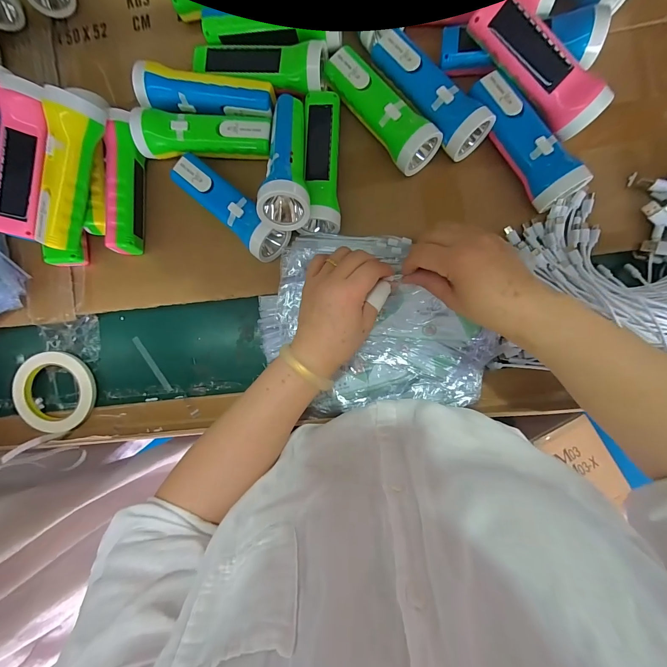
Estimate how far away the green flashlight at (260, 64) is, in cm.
37.0
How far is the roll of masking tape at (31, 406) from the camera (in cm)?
43.7
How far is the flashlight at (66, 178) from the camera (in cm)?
35.0
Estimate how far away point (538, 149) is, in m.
0.324
